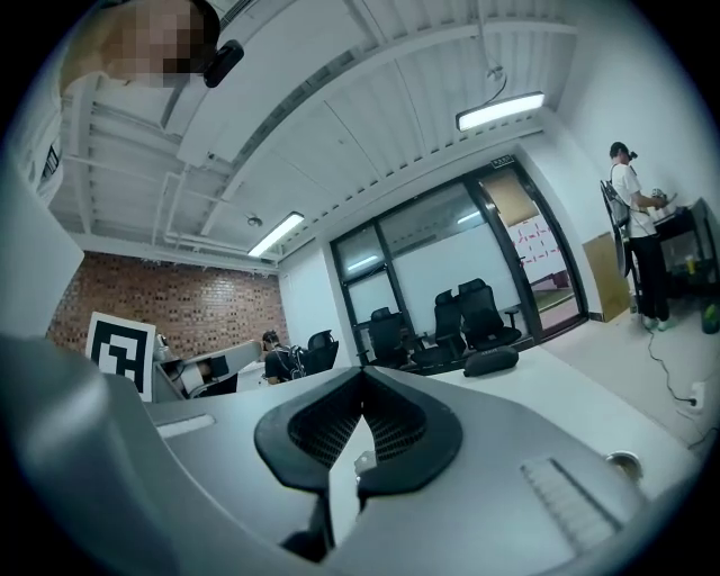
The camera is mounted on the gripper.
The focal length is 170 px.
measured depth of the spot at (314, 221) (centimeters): 285
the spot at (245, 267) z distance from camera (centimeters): 271
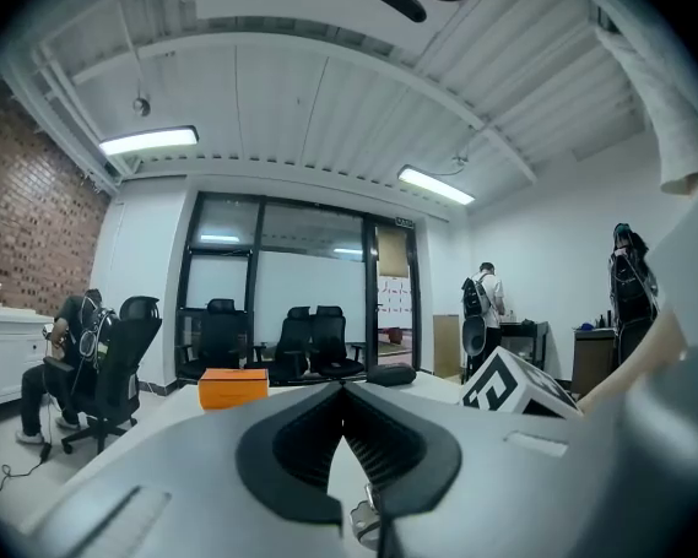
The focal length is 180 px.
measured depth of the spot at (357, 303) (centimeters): 263
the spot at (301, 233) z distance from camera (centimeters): 253
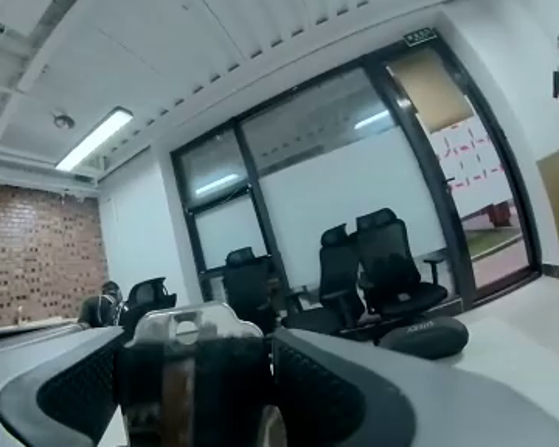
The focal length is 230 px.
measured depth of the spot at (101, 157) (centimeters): 252
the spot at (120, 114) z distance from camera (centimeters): 151
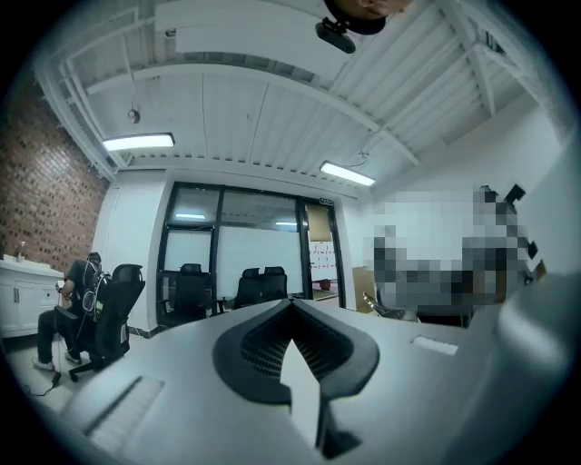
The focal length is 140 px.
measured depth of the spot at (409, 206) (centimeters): 221
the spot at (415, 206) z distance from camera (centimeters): 211
